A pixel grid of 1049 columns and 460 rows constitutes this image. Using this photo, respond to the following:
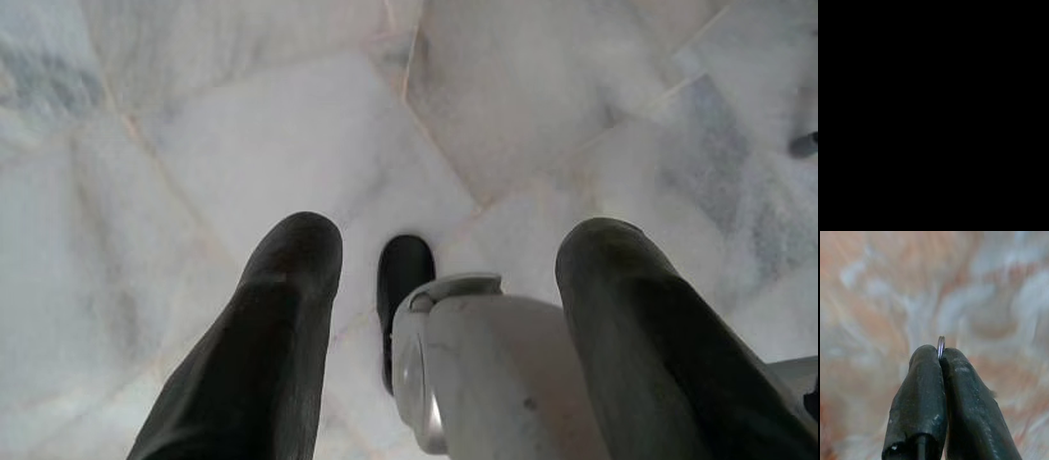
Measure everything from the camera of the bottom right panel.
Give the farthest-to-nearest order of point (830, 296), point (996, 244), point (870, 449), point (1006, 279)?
point (870, 449) > point (1006, 279) > point (996, 244) > point (830, 296)

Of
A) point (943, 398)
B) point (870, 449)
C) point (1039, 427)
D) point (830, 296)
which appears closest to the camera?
point (943, 398)

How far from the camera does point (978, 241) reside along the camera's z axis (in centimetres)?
16.6

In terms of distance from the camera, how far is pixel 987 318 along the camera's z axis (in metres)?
0.217

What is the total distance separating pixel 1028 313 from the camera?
233 mm

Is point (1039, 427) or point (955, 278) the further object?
point (1039, 427)

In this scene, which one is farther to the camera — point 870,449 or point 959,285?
point 870,449

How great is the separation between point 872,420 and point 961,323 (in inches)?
6.66

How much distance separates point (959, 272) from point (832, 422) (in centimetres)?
22.4

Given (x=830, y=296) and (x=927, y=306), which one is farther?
(x=927, y=306)

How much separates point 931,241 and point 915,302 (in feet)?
0.174

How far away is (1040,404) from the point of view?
0.382m

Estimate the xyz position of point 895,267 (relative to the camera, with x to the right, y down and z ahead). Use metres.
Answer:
(-0.032, -0.063, 0.155)

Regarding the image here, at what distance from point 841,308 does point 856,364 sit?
6.2cm

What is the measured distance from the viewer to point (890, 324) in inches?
7.22

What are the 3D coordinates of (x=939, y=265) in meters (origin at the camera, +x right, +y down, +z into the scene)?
(0.004, -0.070, 0.167)

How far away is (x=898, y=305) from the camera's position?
17.5 centimetres

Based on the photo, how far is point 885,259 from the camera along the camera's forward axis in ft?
0.486

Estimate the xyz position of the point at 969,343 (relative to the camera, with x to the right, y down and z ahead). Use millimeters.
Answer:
(41, -3, 230)

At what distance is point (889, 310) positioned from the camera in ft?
0.574

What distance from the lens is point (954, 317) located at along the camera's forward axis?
0.203 meters

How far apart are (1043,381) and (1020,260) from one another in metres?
0.227

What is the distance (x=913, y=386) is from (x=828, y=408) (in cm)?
20.1
